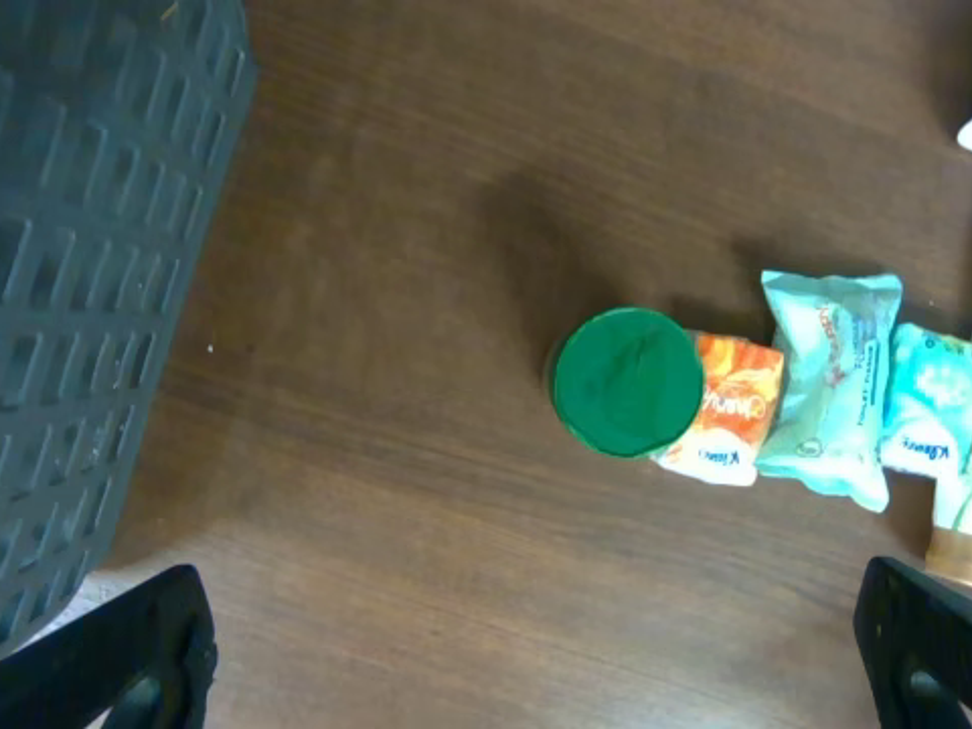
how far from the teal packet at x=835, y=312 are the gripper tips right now Approximately 29.3 centimeters
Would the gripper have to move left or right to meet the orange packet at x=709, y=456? Right
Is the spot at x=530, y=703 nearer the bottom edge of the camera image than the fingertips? Yes
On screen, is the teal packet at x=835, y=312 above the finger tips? Yes
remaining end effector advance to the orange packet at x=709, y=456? Approximately 21.7 centimeters
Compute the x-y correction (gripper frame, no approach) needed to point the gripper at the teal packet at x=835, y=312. 15.3 centimeters right and 5.2 centimeters down
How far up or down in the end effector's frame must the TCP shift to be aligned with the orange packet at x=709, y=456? 12.1 centimeters down
